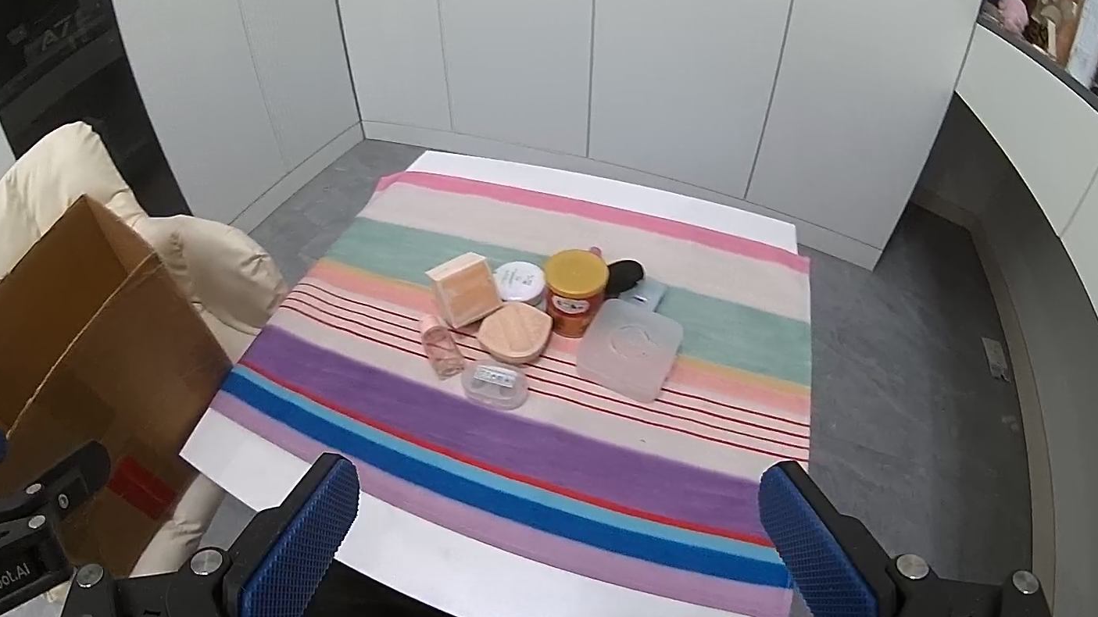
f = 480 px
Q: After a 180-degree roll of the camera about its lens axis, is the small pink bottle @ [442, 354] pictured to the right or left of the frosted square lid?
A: right
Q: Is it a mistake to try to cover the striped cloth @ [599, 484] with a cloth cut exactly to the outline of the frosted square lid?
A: yes
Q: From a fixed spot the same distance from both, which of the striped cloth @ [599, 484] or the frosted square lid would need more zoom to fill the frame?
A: the frosted square lid
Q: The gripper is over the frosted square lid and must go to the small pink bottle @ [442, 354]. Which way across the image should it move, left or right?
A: left
